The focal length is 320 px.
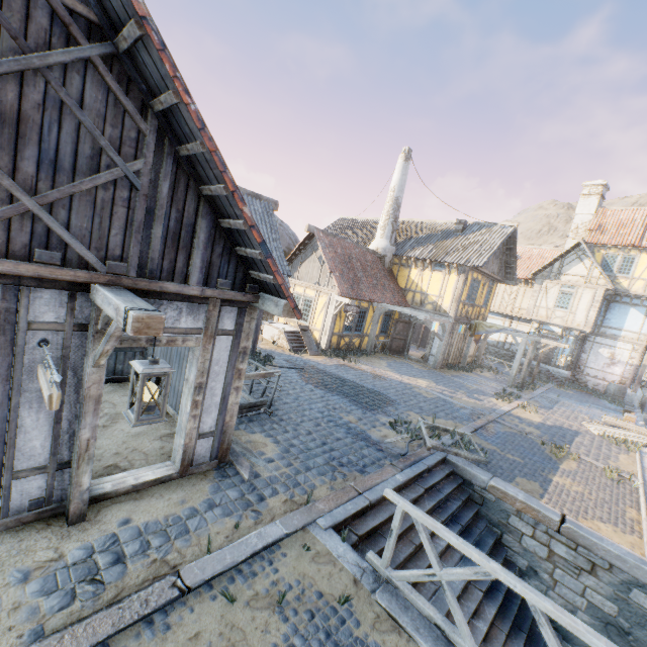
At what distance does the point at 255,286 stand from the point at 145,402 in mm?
2421

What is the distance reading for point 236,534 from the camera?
172 inches

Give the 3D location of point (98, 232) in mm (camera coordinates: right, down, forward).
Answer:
(-2383, -969, 3428)

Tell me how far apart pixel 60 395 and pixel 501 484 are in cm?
831

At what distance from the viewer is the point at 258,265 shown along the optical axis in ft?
14.8

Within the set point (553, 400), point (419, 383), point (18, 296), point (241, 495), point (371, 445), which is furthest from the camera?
point (553, 400)

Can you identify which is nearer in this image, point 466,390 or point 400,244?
point 466,390

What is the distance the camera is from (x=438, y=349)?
59.0ft

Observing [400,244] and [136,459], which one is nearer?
[136,459]

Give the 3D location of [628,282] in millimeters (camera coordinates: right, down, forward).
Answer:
(19860, -2668, 21078)

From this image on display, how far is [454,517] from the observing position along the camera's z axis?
6934 mm

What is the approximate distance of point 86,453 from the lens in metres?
3.87

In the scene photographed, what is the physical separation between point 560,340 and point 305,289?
1915 cm

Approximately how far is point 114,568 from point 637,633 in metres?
8.56

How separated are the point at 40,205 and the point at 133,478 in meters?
3.79

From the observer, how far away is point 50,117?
2955 mm

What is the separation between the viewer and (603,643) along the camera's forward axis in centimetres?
270

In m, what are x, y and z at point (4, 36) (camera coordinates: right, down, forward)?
(-2.62, -2.35, 2.65)

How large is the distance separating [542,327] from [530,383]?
6573mm

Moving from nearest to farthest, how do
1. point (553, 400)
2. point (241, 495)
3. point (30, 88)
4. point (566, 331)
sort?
1. point (30, 88)
2. point (241, 495)
3. point (553, 400)
4. point (566, 331)

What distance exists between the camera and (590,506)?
286 inches

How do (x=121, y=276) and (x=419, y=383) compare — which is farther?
(x=419, y=383)

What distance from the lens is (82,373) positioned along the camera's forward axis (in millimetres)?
3891
